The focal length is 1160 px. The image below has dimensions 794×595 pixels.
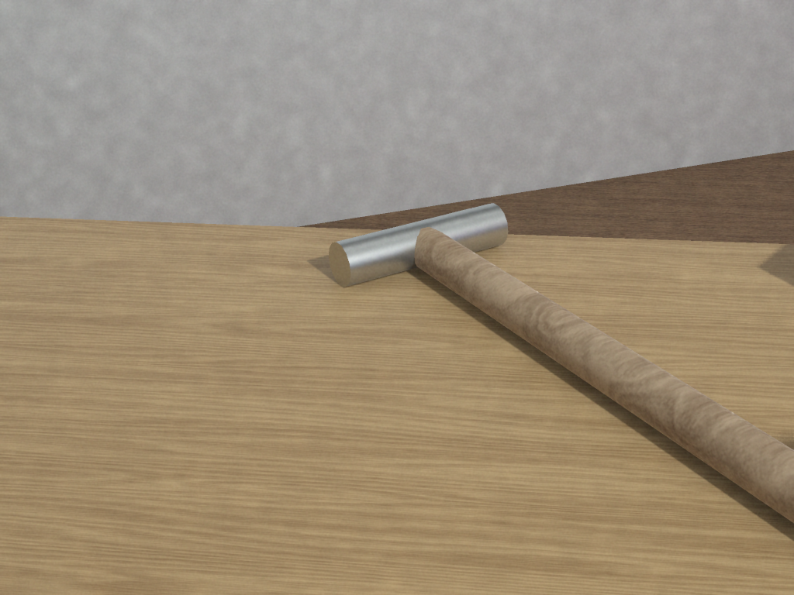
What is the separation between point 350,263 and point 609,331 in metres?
0.150

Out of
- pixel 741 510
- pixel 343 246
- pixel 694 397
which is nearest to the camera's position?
pixel 741 510

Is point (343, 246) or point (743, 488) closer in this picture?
point (743, 488)

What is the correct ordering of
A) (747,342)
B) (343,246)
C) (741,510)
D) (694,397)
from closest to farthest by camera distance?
(741,510)
(694,397)
(747,342)
(343,246)

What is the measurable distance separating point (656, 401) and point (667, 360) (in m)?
0.077

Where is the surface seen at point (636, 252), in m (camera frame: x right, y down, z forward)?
(0.147, -0.027, 0.710)

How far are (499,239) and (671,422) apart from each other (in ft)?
0.737

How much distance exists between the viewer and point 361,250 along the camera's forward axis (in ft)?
2.172

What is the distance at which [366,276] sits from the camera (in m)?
0.667

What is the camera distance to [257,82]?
2.821 metres

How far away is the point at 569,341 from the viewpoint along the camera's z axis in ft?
1.864

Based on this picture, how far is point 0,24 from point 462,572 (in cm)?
240.2

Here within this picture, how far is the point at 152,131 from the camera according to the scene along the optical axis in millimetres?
2779

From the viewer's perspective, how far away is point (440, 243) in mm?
665

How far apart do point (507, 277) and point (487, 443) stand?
0.125 m

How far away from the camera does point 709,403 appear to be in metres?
0.507

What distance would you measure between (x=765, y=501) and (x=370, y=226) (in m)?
2.568

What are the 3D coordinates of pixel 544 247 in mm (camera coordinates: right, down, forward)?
(92, -31, 719)

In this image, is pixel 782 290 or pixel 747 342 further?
pixel 782 290

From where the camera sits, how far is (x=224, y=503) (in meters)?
0.489

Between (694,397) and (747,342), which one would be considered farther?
(747,342)

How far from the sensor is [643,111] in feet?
10.675

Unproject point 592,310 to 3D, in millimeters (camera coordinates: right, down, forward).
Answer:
(108, 7, 643)
